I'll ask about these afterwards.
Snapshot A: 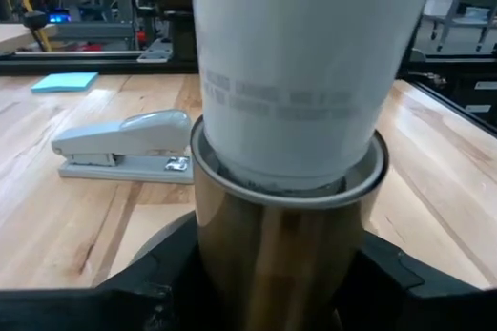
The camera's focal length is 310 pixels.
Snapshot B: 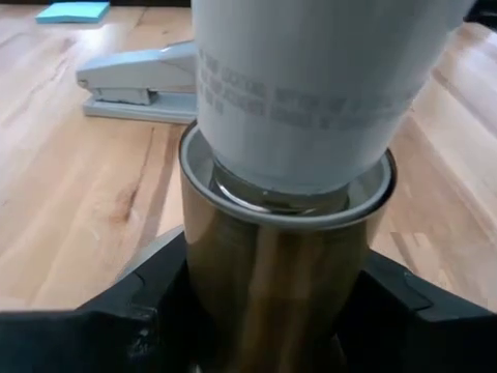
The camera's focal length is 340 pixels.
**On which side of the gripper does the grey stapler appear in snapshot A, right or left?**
Left.

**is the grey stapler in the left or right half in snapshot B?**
Left.

